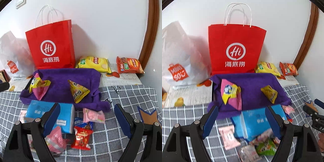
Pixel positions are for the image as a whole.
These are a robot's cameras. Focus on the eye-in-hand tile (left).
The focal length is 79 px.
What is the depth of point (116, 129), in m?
0.208
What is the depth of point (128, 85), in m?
0.341
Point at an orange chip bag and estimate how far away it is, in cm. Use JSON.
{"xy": [129, 65], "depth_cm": 41.8}
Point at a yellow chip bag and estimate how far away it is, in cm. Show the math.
Pixel: (94, 63)
Edge pixels: (78, 61), (109, 66)
Span in pixels = √((109 - 78)² + (66 - 61)²) = 31 px
Actual span ≈ 17.1 cm
Distance from the camera = focal length · actual span / span in pixels = 79 · 17.1 / 31 = 43.6 cm
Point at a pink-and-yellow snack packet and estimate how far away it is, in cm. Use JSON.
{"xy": [40, 85], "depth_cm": 28.5}
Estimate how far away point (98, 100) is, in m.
0.254
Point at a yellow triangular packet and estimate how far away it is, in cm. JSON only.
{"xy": [78, 91], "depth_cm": 28.0}
